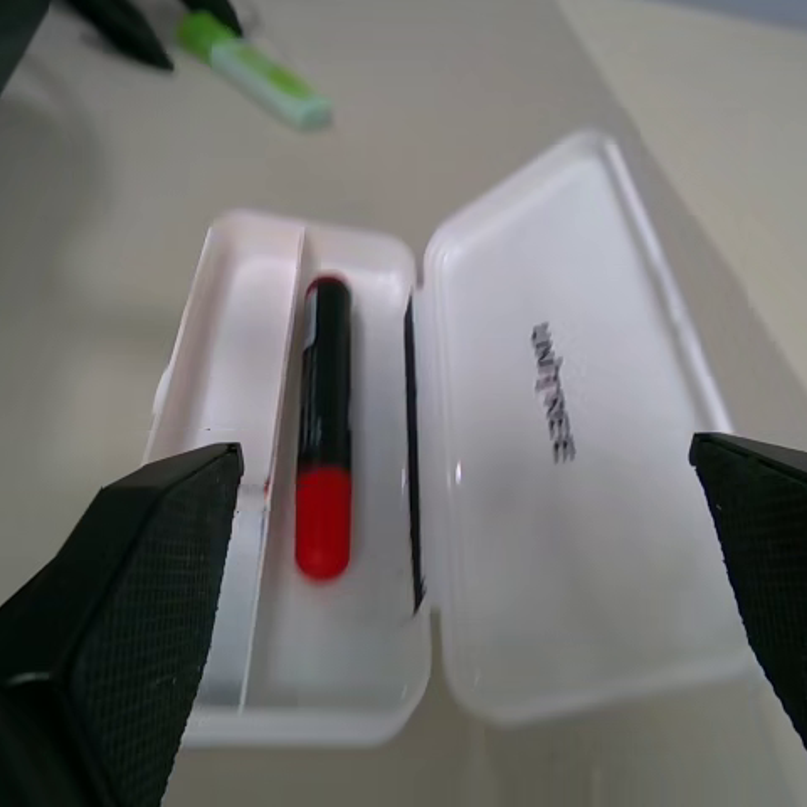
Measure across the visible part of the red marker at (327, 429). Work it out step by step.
Actual size: about 1.6 cm
Edges: (300, 429), (350, 429)
Size in pixels = 350 - 300 = 50 px
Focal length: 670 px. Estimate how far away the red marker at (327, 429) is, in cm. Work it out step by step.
Distance = focal length * actual size / size in pixels = 670 * 1.6 / 50 = 21.4 cm
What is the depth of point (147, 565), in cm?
6.7
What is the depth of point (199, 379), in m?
0.24
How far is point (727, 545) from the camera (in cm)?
9.2
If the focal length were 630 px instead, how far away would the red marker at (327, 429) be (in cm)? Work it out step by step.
Distance = focal length * actual size / size in pixels = 630 * 1.6 / 50 = 20.2 cm
